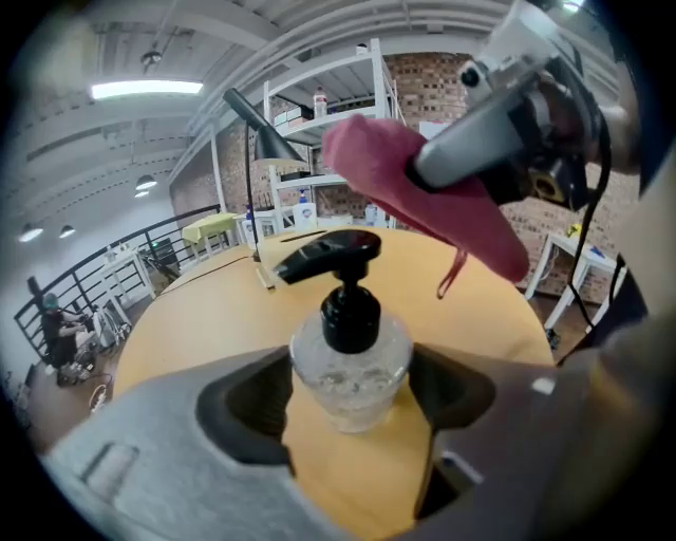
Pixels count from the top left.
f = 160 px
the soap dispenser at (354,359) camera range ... 9.7 centimeters
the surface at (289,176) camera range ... 115.3 centimeters
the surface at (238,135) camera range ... 175.8 centimeters
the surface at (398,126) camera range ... 6.2 centimeters
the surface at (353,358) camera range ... 9.7 centimeters
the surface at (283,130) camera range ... 94.7 centimeters
